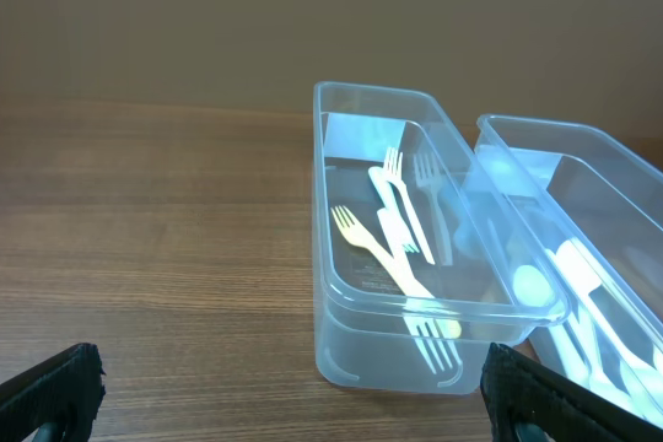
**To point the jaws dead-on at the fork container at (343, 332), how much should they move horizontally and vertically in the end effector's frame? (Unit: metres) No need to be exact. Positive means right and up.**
[0.03, -0.08]

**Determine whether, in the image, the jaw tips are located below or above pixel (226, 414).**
Above

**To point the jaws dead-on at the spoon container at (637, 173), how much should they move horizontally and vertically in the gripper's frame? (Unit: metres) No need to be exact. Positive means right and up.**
[0.31, -0.04]

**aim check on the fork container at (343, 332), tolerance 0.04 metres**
No

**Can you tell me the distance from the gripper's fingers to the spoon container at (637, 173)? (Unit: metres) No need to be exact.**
0.41

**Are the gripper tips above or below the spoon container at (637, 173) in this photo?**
Below

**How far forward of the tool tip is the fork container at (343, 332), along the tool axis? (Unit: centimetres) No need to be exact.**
10

